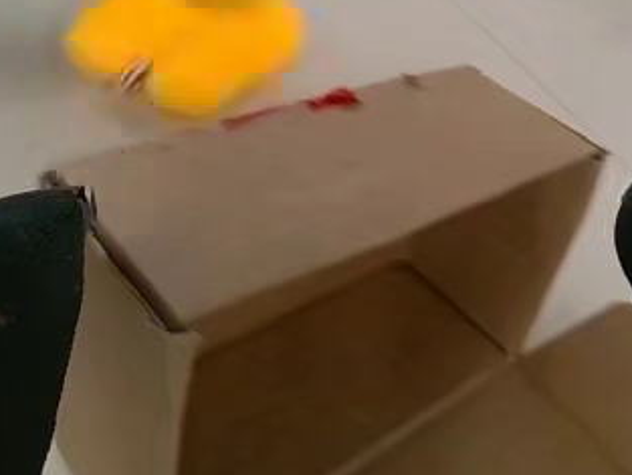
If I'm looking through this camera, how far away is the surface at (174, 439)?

15.8 cm.

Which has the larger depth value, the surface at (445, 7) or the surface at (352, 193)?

The surface at (445, 7).

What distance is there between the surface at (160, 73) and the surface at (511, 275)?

17.8 cm.

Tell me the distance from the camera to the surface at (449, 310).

27.3 cm.

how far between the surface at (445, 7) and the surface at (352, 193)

37.4 cm.

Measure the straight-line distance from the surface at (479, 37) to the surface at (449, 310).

27.6 cm.

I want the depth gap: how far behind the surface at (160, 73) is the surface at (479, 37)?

15.3 cm.

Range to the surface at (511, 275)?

25.4 cm.

